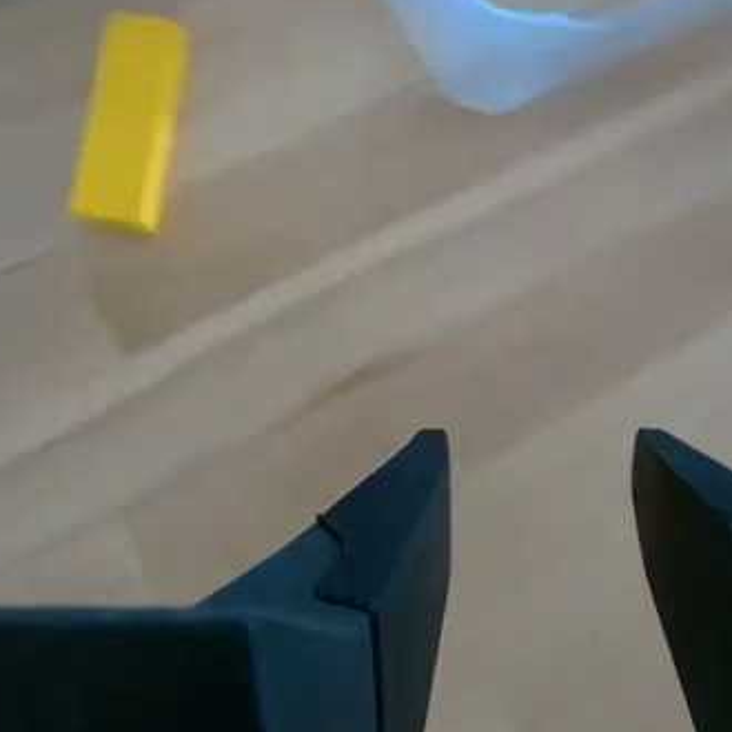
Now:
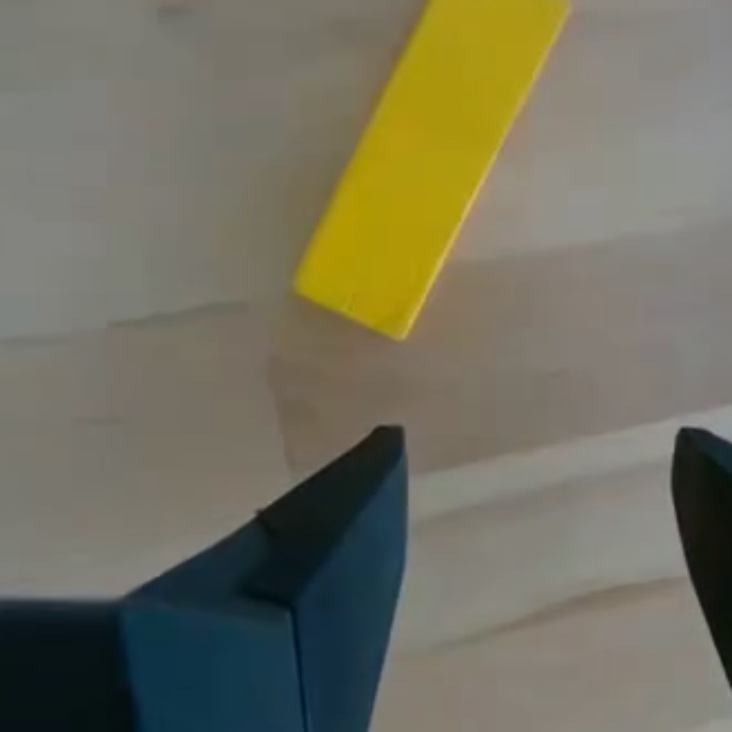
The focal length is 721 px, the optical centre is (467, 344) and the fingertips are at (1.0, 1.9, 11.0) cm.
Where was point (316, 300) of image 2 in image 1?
[87, 213]
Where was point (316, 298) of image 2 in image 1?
[86, 212]
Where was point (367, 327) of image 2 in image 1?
[123, 221]
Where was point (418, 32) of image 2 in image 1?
[97, 65]
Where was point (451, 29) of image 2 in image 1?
[114, 58]
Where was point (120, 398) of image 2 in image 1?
out of view
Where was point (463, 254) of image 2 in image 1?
[185, 177]
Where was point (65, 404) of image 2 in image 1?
out of view
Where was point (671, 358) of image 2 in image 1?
[345, 201]
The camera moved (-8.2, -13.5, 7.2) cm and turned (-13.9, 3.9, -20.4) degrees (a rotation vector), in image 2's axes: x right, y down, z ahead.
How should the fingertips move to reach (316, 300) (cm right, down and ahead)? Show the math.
In image 1: (87, 213)
Lens distortion: small
Without the rotation = (87, 213) rotated by (13.9, -3.9, 20.4) degrees = (93, -144)
Parallax in y = -144 - 300 = -444 px
Pixels from centre = -144 - 344 = -488 px
Depth = (focal length * move down - pixels from centre * move ahead) / parallax = (721 * (-13.5) - (-488) * 7.2) / (-444) = (-9733.5 - (-3513.6)) / (-444) = -6219.9 / (-444) = 14.0 cm
Right of the camera = (x - centre x) * depth / focal length = (316 - 467) * 14.0 / 721 = -2.9 cm
Down from the camera = (y - centre y) * depth / focal length = (300 - 344) * 14.0 / 721 = -0.9 cm
From the fingertips = (right, down, depth) - fingertips = (-2.9, -0.9, 14.0) - (1.0, 1.9, 11.0) = (-3.9, -2.8, 3.0) cm
Between the fingers? no
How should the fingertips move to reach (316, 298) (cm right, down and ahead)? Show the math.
In image 1: (86, 212)
Lens distortion: small
Without the rotation = (86, 212) rotated by (13.9, -3.9, 20.4) degrees = (92, -146)
Parallax in y = -146 - 298 = -444 px
Pixels from centre = -146 - 344 = -490 px
Depth = (focal length * move down - pixels from centre * move ahead) / parallax = (721 * (-13.5) - (-490) * 7.2) / (-444) = (-9733.5 - (-3528)) / (-444) = -6205.5 / (-444) = 14.0 cm
Right of the camera = (x - centre x) * depth / focal length = (316 - 467) * 14.0 / 721 = -2.9 cm
Down from the camera = (y - centre y) * depth / focal length = (298 - 344) * 14.0 / 721 = -0.9 cm
From the fingertips = (right, down, depth) - fingertips = (-2.9, -0.9, 14.0) - (1.0, 1.9, 11.0) = (-3.9, -2.8, 3.0) cm
Between the fingers? no
